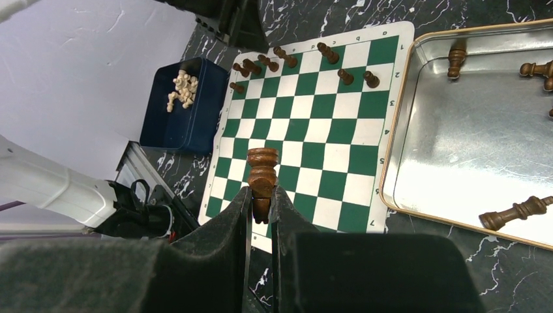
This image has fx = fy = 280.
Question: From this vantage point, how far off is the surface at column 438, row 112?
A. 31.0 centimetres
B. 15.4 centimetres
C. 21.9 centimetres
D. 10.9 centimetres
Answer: A. 31.0 centimetres

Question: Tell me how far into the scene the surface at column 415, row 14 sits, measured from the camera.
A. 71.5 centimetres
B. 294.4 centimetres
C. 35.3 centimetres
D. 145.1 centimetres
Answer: C. 35.3 centimetres

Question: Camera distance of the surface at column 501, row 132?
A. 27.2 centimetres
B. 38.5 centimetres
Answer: A. 27.2 centimetres

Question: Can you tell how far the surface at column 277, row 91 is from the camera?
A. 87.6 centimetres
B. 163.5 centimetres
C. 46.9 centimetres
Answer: C. 46.9 centimetres

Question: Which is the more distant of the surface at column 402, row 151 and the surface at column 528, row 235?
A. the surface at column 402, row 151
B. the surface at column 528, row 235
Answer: A. the surface at column 402, row 151

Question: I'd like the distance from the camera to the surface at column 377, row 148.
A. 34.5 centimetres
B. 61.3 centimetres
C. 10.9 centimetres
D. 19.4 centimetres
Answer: A. 34.5 centimetres

